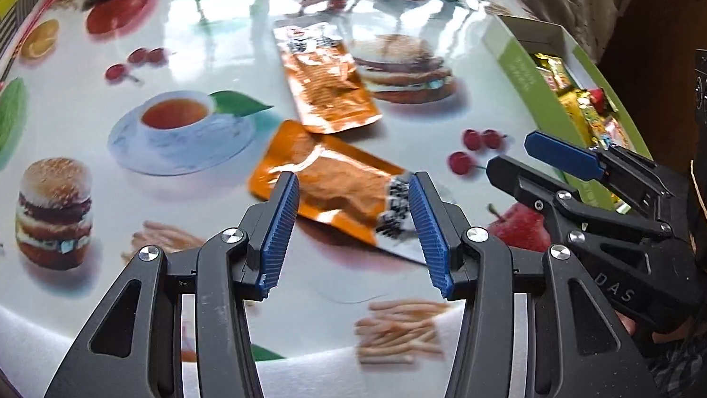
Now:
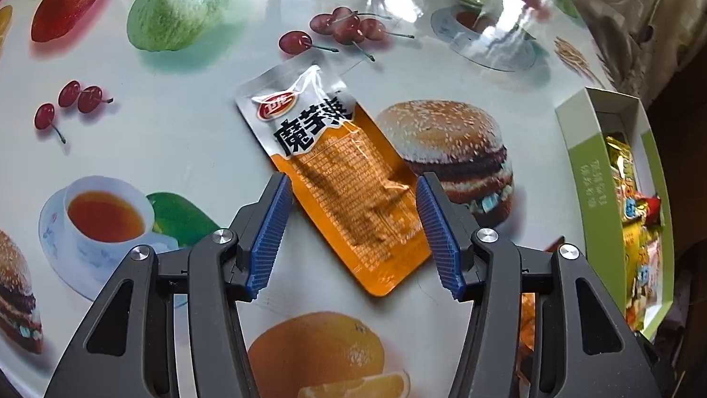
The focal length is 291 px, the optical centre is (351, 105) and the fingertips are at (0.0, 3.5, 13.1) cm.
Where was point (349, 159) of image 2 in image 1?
[334, 60]
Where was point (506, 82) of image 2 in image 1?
[436, 24]
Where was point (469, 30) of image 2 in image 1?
[408, 0]
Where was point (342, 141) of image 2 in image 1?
[328, 51]
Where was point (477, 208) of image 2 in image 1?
[426, 87]
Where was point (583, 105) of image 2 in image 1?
[498, 27]
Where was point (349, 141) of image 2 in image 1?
[333, 51]
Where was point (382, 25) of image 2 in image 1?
[345, 2]
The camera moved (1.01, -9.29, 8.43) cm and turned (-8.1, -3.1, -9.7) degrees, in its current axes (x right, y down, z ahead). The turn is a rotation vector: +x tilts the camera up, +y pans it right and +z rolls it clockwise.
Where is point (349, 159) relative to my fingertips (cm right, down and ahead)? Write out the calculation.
Same point in image 1: (334, 60)
Lens distortion: small
With the camera's turn undone = (334, 60) rotated by (8.1, 3.1, 9.7) degrees = (361, 16)
Shift in y = 16 - 159 = -143 px
Pixels from centre = 16 - 105 = -89 px
Depth = (focal length * move down - pixels from centre * move ahead) / shift = (291 * (-9.29) - (-89) * 8.43) / (-143) = (-2703.39 - (-750.27)) / (-143) = -1953.12 / (-143) = 13.7 cm
Right of the camera = (x - centre x) * depth / focal length = (349 - 351) * 13.7 / 291 = -0.1 cm
Down from the camera = (y - centre y) * depth / focal length = (159 - 105) * 13.7 / 291 = 2.5 cm
From the fingertips = (right, down, depth) - fingertips = (-0.1, 2.5, 13.7) - (0.0, 3.5, 13.1) = (-0.1, -1.0, 0.6) cm
Would closing now pinch that exact spot? maybe
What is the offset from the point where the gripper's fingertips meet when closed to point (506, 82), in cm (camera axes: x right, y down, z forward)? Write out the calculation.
Same point in image 1: (436, 24)
Lens distortion: large, but it has little effect on this depth
With the camera's turn undone = (436, 24) rotated by (8.1, 3.1, 9.7) degrees = (475, -6)
Shift in y = -6 - 82 = -88 px
Pixels from centre = -6 - 105 = -111 px
Depth = (focal length * move down - pixels from centre * move ahead) / shift = (291 * (-9.29) - (-111) * 8.43) / (-88) = (-2703.39 - (-935.73)) / (-88) = -1767.66 / (-88) = 20.1 cm
Right of the camera ~ 12.0 cm
Down from the camera ~ -1.8 cm
From the fingertips = (right, down, depth) - fingertips = (12.0, -1.8, 20.1) - (0.0, 3.5, 13.1) = (12.0, -5.3, 7.0) cm
Would closing now pinch that exact spot? no
